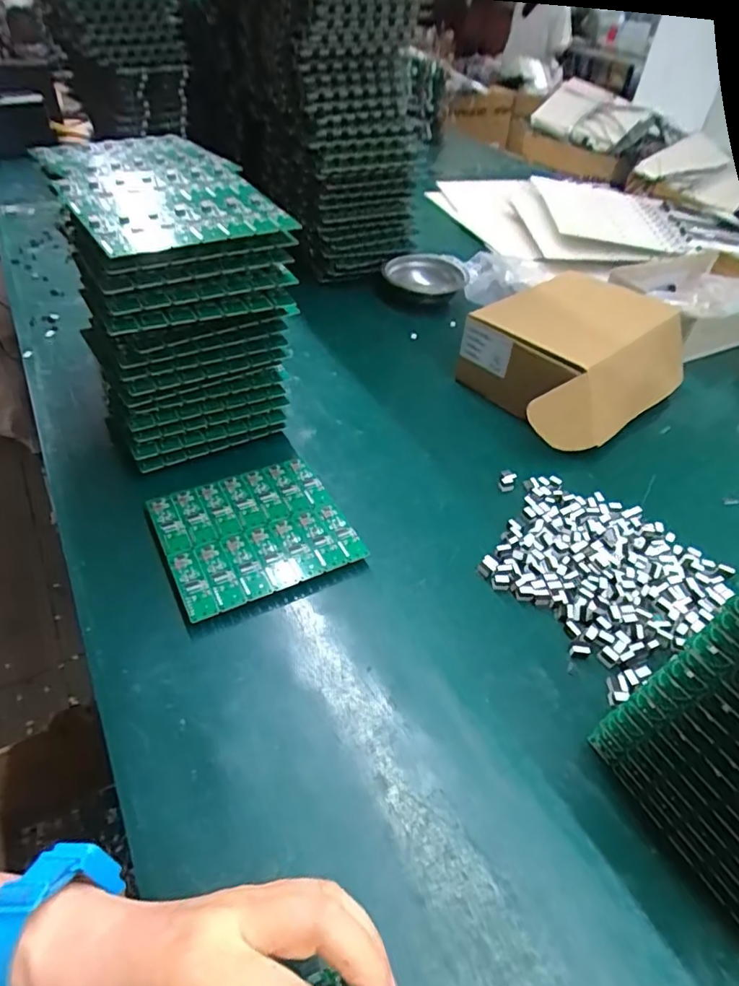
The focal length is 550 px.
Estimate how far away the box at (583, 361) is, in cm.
64.2
